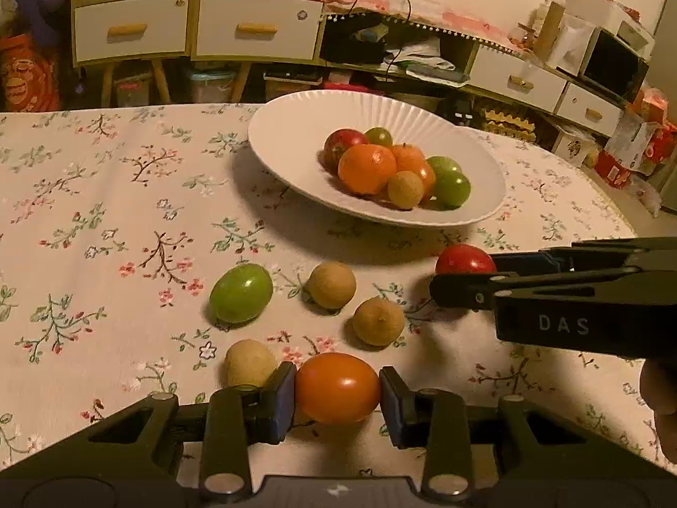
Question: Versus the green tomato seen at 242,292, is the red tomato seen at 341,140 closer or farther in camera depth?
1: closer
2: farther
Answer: 2

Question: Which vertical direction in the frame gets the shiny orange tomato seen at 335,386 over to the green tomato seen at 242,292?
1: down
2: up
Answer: 2

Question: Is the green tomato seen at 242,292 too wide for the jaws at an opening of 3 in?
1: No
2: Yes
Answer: 1

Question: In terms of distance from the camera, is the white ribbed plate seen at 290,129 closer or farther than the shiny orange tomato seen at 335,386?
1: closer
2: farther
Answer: 2

